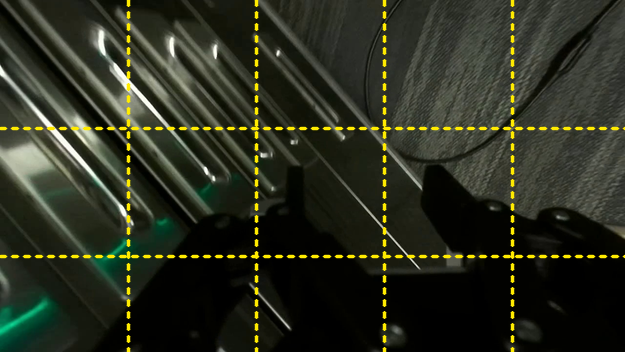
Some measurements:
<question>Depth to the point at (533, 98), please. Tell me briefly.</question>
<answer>Close to 30.7 inches.</answer>
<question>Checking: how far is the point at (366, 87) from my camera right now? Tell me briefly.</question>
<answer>Close to 34.5 inches.</answer>
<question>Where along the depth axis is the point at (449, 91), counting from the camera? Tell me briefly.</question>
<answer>Around 32.0 inches.</answer>
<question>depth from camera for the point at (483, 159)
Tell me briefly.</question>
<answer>33.6 inches from the camera.</answer>
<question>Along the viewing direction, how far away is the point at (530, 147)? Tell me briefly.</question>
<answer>It's roughly 32.1 inches from the lens.</answer>
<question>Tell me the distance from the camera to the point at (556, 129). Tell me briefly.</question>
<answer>Roughly 31.0 inches from the viewpoint.</answer>
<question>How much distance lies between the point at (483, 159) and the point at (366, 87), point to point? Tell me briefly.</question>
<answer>Somewhere around 12.9 inches.</answer>
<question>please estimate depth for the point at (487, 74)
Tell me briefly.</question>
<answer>About 30.6 inches.</answer>
